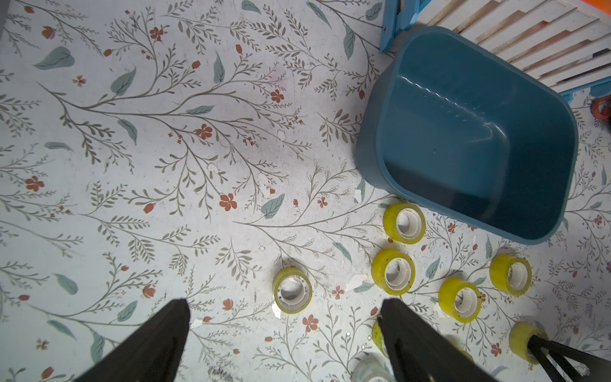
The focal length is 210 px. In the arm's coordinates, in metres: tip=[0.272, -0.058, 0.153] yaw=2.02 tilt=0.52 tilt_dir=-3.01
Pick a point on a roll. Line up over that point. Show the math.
Roll: pixel (291, 287)
Where the gripper would land: (267, 240)
Gap right in the image ≈ 0.027 m
Gap up in the image ≈ -0.052 m
Image right, in the arm's axes = (cos(yaw), sin(yaw)) = (cos(2.02), sin(2.02)) = (-0.434, 0.901)
Image up, in the arm's axes = (-sin(yaw), cos(yaw)) = (-0.901, -0.434)
Move = gap right × image right + gap up × image up = 0.027 × (-0.434, 0.901) + (-0.052) × (-0.901, -0.434) = (0.035, 0.047) m
Target = tip + move = (0.272, -0.058) + (0.035, 0.047) = (0.307, -0.011) m
Length of the move = √(0.035² + 0.047²) = 0.059 m
Lined up already (within 0.02 m)? 0.059 ≥ 0.02, so no
